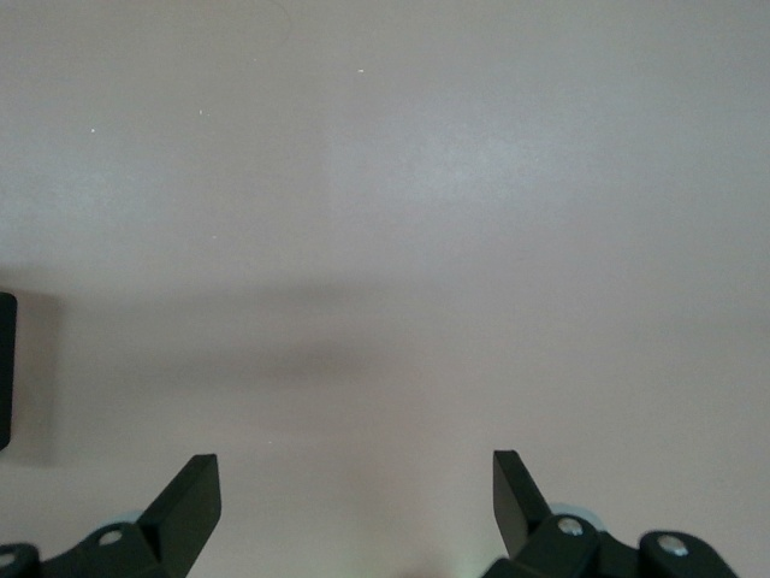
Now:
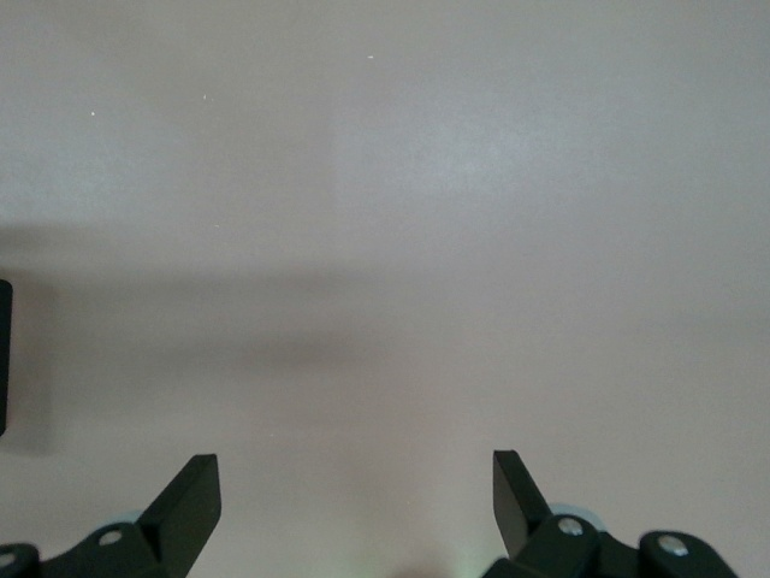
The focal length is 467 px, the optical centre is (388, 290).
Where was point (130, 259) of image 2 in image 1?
[130, 271]
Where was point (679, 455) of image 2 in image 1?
[675, 455]
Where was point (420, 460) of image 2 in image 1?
[418, 464]
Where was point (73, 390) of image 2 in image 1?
[76, 401]
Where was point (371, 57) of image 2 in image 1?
[361, 70]
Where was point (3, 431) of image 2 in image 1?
[7, 443]
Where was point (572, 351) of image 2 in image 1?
[565, 353]
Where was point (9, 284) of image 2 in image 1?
[13, 298]
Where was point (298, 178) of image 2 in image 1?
[293, 189]
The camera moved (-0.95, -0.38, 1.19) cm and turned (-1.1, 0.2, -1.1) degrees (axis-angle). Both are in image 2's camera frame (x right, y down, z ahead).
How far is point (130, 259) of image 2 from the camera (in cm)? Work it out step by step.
Same point in image 1: (130, 271)
Lens distortion: small
Corrected for the turn = (130, 271) rotated by (1.1, -0.2, 1.1) degrees = (128, 257)
Parallax in x = 128 − 130 = -2 px, too small to triangulate
Depth ≈ 59.8 cm
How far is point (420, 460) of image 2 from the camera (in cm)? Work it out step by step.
Same point in image 1: (418, 464)
Lens distortion: small
Corrected for the turn = (418, 464) rotated by (1.1, -0.2, 1.1) degrees = (413, 454)
Parallax in x = 413 − 420 = -7 px, too small to triangulate
Depth ≈ 65.0 cm
